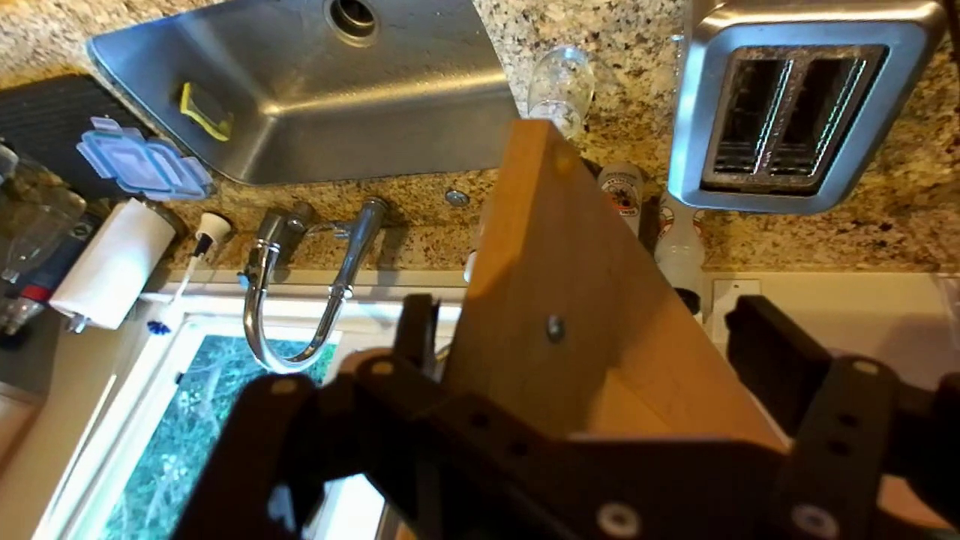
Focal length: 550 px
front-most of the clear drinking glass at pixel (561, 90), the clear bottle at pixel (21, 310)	The clear drinking glass
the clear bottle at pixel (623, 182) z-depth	0.863 meters
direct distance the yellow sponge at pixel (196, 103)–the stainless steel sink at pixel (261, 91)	0.182 meters
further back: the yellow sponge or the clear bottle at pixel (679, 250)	The yellow sponge
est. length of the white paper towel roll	0.304 meters
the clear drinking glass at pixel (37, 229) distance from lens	1.391 meters
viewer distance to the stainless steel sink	1.288 meters
